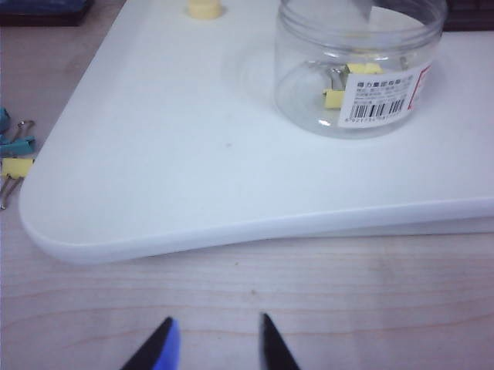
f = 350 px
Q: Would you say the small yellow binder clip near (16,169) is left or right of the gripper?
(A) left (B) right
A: (A)
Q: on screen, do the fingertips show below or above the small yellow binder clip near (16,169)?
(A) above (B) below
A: (B)
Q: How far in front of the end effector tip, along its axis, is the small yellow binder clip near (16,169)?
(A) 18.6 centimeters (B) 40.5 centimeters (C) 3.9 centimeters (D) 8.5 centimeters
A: (A)
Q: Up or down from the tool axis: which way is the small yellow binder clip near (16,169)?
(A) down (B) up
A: (A)
